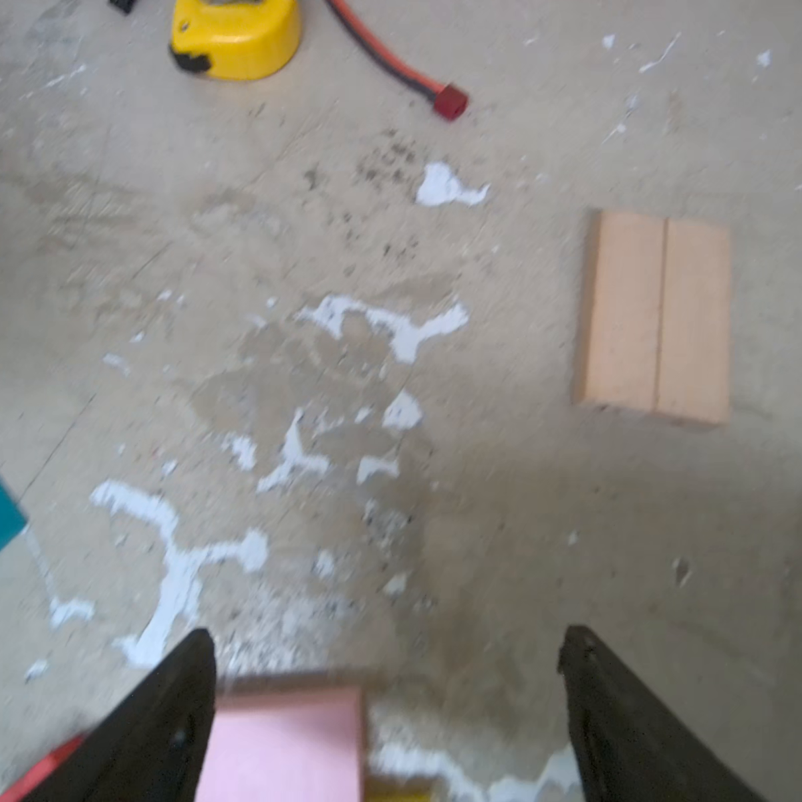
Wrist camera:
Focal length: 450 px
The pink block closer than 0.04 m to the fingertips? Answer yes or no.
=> No
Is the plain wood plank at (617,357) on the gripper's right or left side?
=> right
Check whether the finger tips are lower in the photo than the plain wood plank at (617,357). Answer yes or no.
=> Yes
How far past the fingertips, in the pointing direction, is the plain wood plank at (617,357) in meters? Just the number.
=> 0.09
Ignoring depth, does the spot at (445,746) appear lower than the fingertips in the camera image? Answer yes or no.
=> Yes
